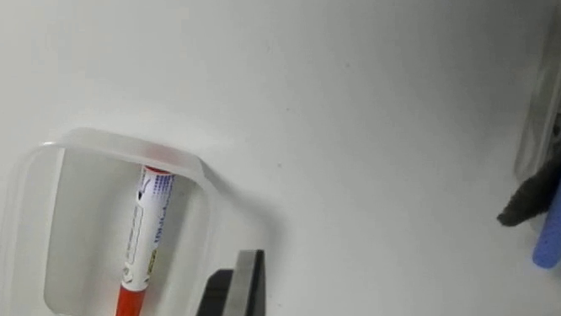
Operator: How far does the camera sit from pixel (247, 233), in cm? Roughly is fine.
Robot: ~41 centimetres
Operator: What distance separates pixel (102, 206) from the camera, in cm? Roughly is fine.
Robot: ~39 centimetres
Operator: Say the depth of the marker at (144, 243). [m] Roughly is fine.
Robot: ~0.40 metres
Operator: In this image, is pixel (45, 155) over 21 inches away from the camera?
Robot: No
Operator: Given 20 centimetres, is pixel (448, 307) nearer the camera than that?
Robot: No
